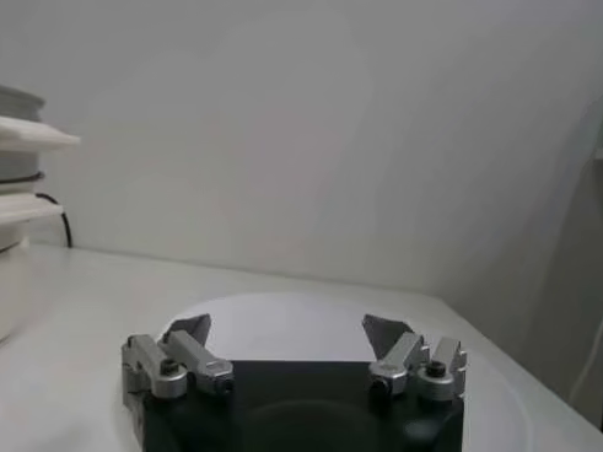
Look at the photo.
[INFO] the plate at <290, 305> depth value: 0.492 m.
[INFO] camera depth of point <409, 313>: 0.606 m.
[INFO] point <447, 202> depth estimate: 0.693 m.
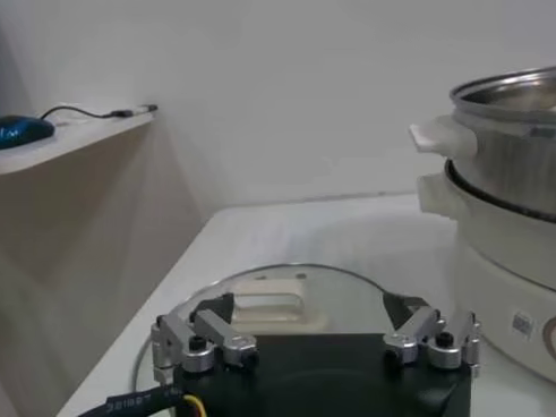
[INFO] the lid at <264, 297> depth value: 0.389 m.
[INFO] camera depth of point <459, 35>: 0.583 m.
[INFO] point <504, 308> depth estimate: 0.294 m.
